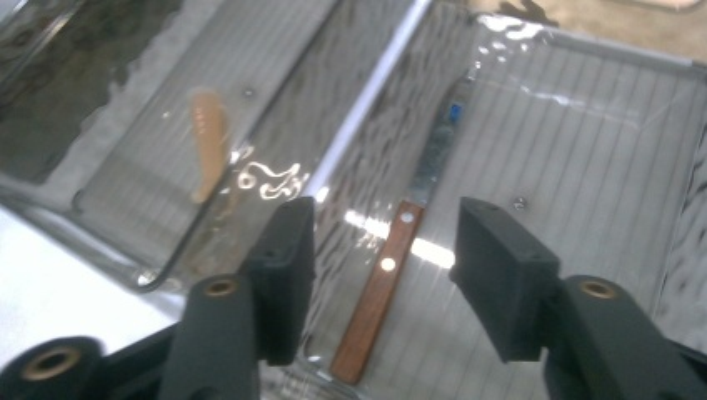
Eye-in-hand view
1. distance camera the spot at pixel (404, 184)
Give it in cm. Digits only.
21.6
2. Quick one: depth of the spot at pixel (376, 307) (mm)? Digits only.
189
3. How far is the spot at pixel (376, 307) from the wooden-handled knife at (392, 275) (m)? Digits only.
0.019
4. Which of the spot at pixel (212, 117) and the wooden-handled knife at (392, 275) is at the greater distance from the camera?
spot at pixel (212, 117)
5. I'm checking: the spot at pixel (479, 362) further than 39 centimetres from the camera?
nope
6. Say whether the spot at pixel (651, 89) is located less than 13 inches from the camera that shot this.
yep
